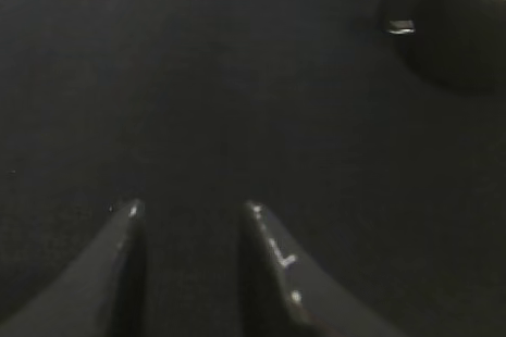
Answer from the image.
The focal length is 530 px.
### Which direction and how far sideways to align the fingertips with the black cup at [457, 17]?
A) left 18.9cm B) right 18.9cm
B) right 18.9cm

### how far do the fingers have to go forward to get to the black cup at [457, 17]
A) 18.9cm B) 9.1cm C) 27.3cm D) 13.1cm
C) 27.3cm

